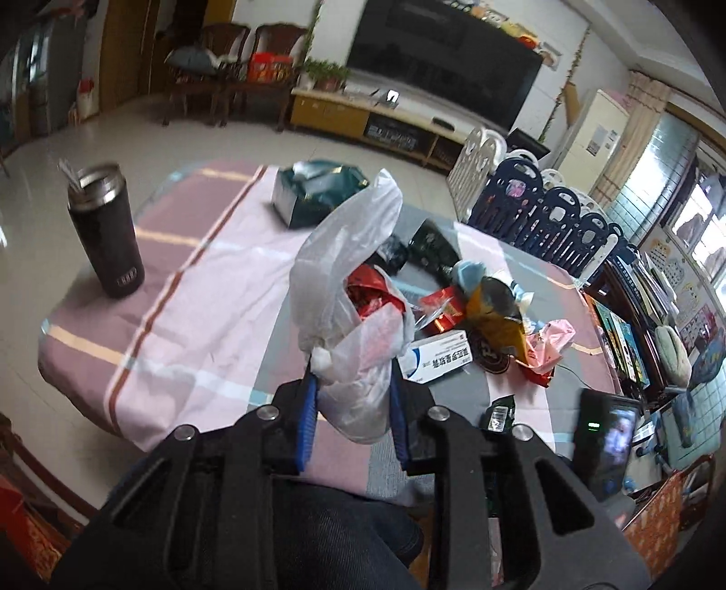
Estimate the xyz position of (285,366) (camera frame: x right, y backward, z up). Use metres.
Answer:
(-0.068, -0.277, -0.077)

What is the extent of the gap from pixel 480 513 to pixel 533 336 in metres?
0.37

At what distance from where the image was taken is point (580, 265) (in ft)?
5.30

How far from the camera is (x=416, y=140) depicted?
6.723ft

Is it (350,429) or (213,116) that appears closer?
(350,429)

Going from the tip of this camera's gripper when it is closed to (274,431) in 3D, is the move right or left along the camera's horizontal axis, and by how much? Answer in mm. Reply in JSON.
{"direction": "left", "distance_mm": 23}

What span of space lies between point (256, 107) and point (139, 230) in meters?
2.56

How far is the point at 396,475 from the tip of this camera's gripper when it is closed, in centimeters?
17.4

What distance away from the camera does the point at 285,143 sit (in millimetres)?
1874

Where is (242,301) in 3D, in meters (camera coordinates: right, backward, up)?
(-0.128, -0.313, -0.012)

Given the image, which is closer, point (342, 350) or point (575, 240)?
point (342, 350)

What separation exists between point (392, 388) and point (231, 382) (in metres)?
0.20

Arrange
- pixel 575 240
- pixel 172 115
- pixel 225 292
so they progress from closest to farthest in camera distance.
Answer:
pixel 225 292 < pixel 575 240 < pixel 172 115

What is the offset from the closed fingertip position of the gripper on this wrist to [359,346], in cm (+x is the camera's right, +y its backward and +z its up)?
(0.3, 2.7, 1.4)

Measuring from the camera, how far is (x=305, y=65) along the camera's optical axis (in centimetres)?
169.4

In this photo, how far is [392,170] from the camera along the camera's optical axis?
198.0cm

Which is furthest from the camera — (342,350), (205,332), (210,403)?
(205,332)

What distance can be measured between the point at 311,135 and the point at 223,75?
99.1 cm

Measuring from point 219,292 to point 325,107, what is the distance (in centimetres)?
212.9

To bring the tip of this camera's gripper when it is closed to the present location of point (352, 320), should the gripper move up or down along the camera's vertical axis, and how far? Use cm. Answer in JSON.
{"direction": "up", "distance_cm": 2.4}

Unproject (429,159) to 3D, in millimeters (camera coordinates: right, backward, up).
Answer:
(679, -2152, 1144)

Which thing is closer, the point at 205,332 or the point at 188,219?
the point at 205,332

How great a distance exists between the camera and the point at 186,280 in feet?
1.01

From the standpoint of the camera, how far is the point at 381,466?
22.7 centimetres

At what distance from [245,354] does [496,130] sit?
9.570 ft

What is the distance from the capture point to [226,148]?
1646 mm

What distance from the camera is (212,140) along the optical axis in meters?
1.71
